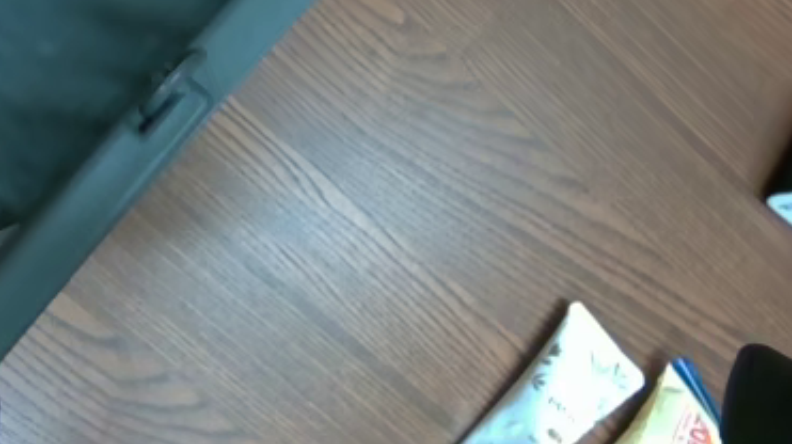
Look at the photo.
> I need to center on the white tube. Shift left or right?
right
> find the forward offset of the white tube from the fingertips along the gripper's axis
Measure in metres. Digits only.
0.285
